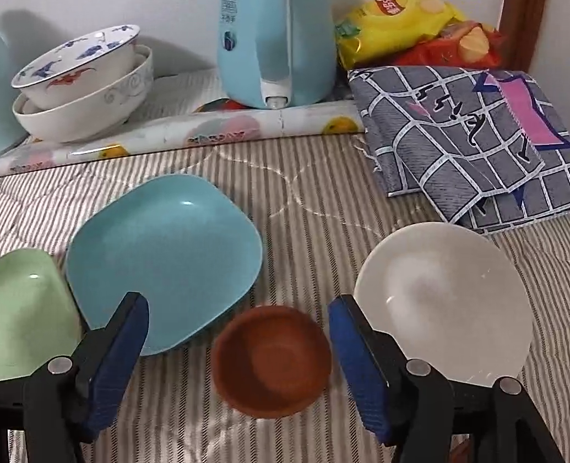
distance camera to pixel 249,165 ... 333 millimeters
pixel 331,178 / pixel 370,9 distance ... 263 millimeters
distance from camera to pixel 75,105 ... 283 millimeters
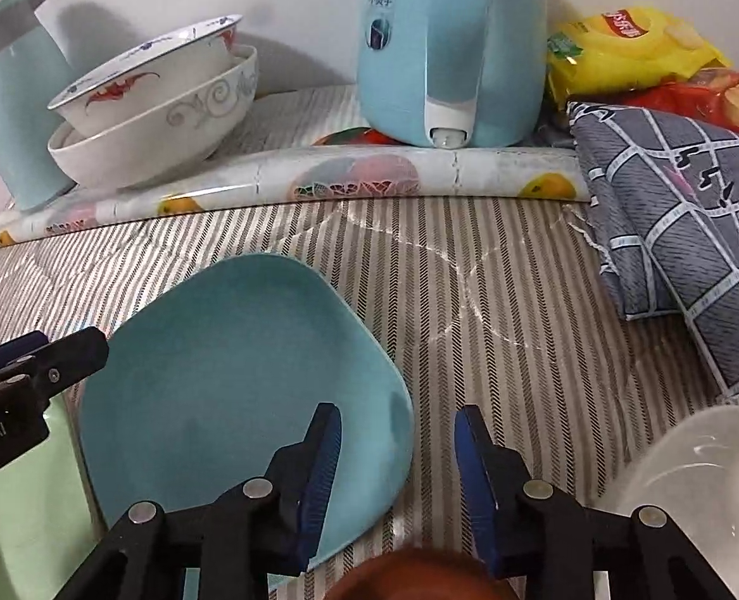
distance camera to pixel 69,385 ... 117 millimeters
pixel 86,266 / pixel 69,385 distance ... 174 millimeters
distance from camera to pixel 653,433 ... 145 millimeters
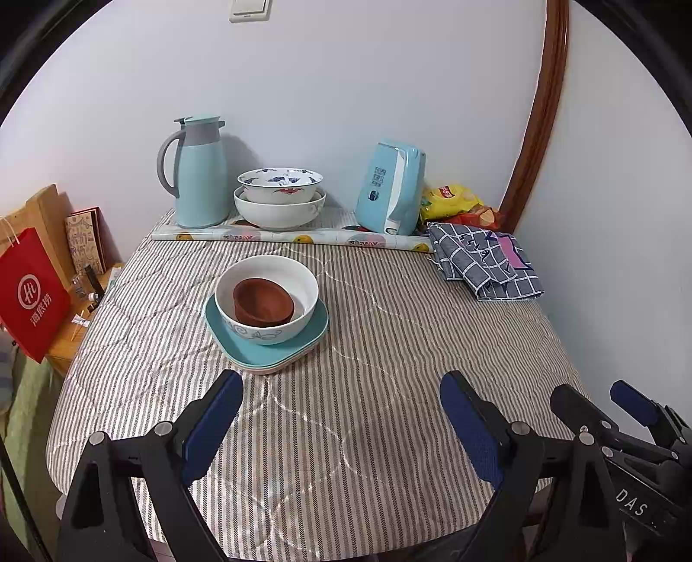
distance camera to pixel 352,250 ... 526 millimeters
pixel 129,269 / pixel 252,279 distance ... 310 millimeters
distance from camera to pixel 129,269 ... 389 millimeters
